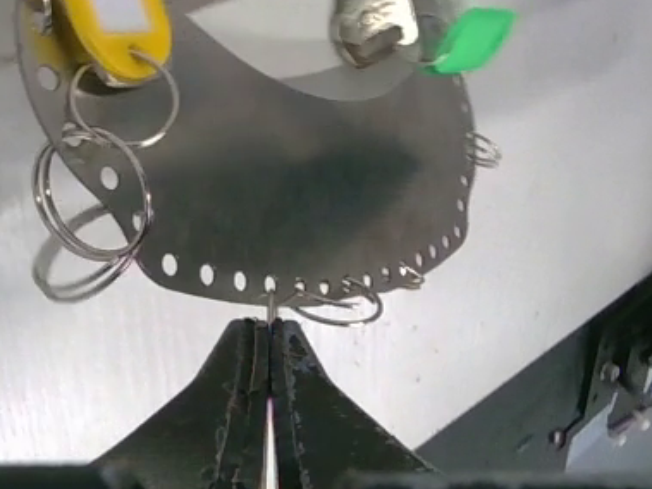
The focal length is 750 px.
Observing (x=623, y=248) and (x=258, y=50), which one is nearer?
(x=258, y=50)

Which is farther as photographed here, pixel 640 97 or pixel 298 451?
pixel 640 97

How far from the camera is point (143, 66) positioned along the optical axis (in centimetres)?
13.5

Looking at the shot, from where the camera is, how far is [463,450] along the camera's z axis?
1.304ft

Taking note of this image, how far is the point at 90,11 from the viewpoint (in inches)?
4.95

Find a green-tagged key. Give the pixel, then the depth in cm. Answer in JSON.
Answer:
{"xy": [381, 14], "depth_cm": 22.3}

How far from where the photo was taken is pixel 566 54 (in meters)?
0.341

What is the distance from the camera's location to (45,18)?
0.132 meters

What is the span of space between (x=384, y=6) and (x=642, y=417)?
1.644 ft

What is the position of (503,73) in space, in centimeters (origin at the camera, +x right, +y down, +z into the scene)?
(7.1, -6.9, 30.8)

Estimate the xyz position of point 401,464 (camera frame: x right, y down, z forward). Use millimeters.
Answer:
(8, 23, 79)

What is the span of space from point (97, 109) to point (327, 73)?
92 mm

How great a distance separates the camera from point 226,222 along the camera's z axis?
17.8cm

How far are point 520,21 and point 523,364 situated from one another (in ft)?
0.638

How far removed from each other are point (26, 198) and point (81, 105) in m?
0.039

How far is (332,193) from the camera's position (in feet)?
0.666

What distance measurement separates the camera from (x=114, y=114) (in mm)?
150

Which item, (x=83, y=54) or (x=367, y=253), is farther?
(x=367, y=253)
